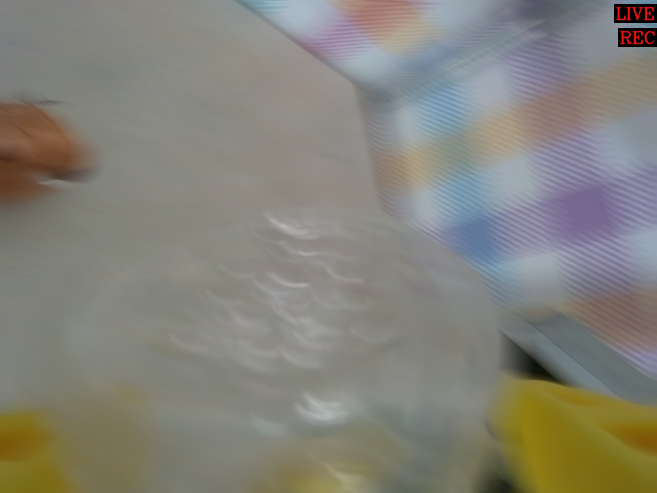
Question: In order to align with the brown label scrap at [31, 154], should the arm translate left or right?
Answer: left

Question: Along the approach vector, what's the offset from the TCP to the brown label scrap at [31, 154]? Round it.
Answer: 7in

